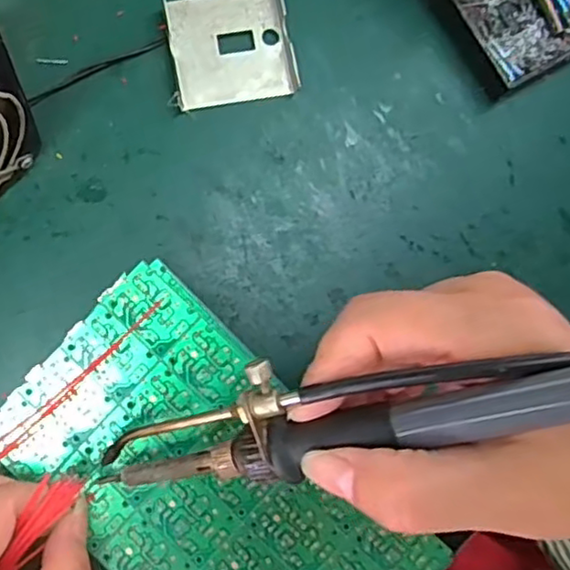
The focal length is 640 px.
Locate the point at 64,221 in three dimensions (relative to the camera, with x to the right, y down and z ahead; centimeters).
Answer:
(-12.2, -3.5, 33.3)

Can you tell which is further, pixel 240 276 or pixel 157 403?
pixel 240 276

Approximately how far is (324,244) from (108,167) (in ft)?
0.418

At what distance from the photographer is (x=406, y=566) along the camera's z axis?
0.933 feet

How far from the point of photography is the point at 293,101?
37.5 cm

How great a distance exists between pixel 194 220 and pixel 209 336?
0.322 feet

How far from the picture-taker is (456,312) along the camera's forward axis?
19.6 centimetres

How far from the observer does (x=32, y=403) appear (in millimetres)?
254

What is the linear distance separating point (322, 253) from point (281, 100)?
0.301 ft

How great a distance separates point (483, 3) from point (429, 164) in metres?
0.102

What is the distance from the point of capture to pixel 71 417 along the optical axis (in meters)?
0.258

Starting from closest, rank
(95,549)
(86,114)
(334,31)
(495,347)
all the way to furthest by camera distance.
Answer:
(495,347)
(95,549)
(86,114)
(334,31)

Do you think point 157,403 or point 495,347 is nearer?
point 495,347

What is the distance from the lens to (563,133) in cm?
41.1

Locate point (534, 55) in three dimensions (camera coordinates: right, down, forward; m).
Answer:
(0.133, -0.129, 0.401)

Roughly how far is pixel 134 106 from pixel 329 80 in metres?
0.113

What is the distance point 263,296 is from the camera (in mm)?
355

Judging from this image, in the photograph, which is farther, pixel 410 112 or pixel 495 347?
pixel 410 112

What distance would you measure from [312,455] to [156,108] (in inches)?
9.08

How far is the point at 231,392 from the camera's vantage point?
273 mm

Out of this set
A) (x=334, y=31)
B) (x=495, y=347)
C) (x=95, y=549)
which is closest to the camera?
(x=495, y=347)

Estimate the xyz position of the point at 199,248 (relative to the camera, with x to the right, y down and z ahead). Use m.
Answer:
(-0.049, -0.020, 0.351)

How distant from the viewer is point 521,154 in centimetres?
40.2
